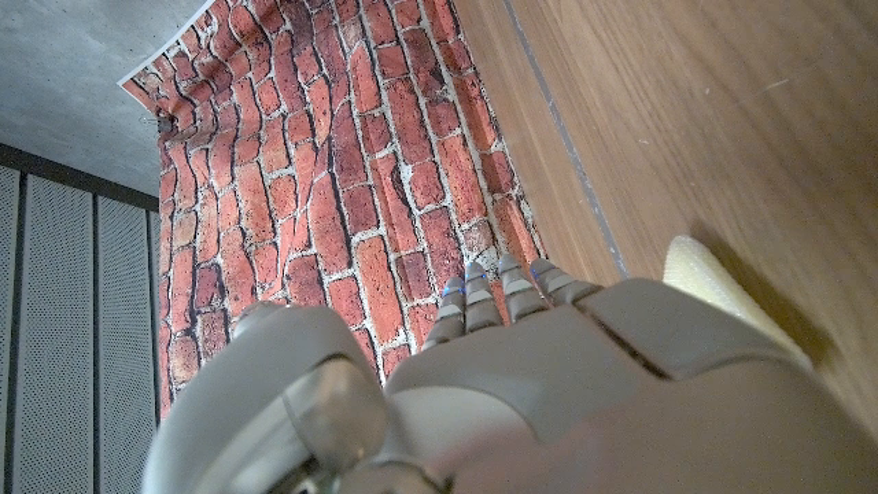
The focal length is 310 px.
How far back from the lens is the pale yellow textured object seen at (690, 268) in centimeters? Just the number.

15.8

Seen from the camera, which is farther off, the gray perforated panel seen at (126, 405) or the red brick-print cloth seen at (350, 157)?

gray perforated panel

